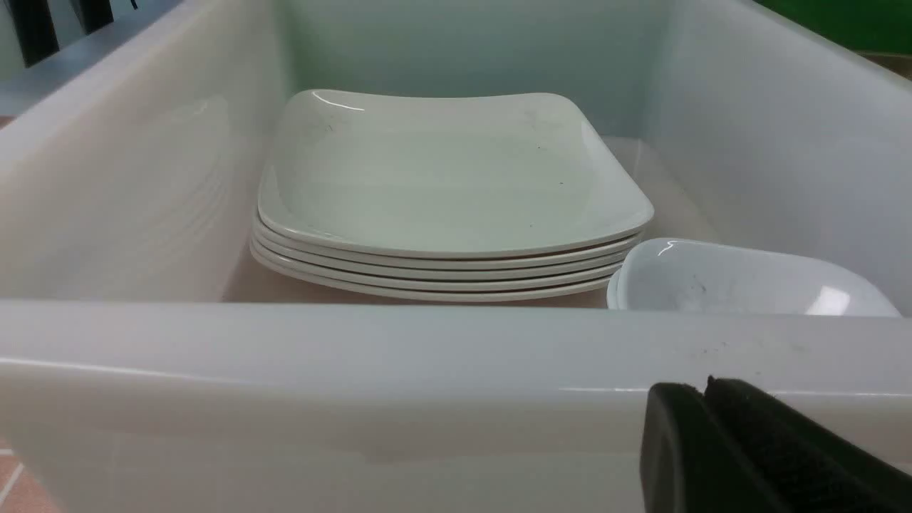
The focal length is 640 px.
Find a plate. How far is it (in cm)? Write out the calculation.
Pixel: (407, 177)
Opposite edges: (264, 172), (629, 177)
Apparent size = √((629 − 264)² + (177 − 172)²) = 365 px
True size ≈ 23.5 cm
Depth = focal length × true size / apparent size = 640 × 23.5 / 365 = 41.2 cm
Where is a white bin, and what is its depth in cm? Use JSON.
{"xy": [194, 405], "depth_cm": 14.6}
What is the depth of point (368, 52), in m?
0.581
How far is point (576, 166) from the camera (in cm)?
45.9
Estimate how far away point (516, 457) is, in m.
0.153
